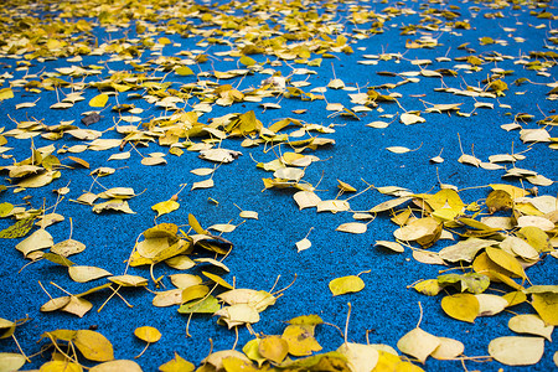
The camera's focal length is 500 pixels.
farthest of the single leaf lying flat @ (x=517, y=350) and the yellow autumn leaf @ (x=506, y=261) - The yellow autumn leaf
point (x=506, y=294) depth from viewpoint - 57 centimeters
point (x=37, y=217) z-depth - 72 centimeters
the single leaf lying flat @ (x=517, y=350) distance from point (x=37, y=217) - 64 centimeters
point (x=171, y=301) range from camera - 58 centimeters
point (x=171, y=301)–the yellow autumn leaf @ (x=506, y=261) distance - 40 centimeters
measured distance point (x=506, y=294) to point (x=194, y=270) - 37 centimeters
